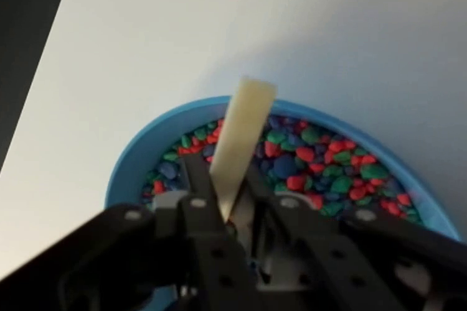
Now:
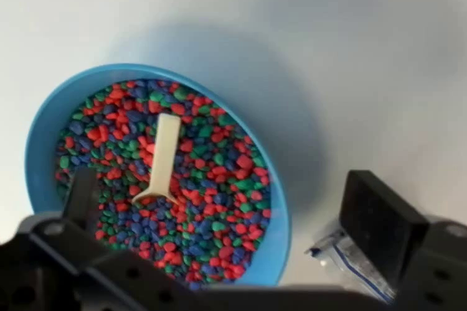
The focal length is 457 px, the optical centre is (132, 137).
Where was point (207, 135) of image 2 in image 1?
[343, 189]
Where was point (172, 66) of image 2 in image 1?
[289, 97]
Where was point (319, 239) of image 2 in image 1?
out of view
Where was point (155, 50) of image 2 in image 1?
[269, 77]
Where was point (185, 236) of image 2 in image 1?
out of view
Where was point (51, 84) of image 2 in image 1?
[134, 114]
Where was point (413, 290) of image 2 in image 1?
on the gripper
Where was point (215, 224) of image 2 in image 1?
hidden
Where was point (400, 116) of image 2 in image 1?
out of view
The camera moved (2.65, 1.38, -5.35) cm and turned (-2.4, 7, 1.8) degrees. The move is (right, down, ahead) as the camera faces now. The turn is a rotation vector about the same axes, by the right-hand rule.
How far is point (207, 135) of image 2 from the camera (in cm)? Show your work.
In image 1: (343, 189)
Lens distortion: small
Corrected for the turn = (343, 189) rotated by (2.4, -7, -1.8) degrees = (279, 162)
Shift in x = 279 - 207 = 72 px
Pixels from centre = 279 - 132 = 147 px
Depth = (focal length * move right - pixels from centre * move ahead) / shift = (457 * 2.65 - 147 * (-5.35)) / 72 = (1211.05 - (-786.45)) / 72 = 1997.5 / 72 = 27.7 cm
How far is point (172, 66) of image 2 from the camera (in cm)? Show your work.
In image 1: (289, 97)
Lens distortion: small
Corrected for the turn = (289, 97) rotated by (2.4, -7, -1.8) degrees = (228, 75)
Shift in x = 228 - 172 = 56 px
Pixels from centre = 228 - 132 = 96 px
Depth = (focal length * move right - pixels from centre * move ahead) / shift = (457 * 2.65 - 96 * (-5.35)) / 56 = (1211.05 - (-513.6)) / 56 = 1724.65 / 56 = 30.8 cm
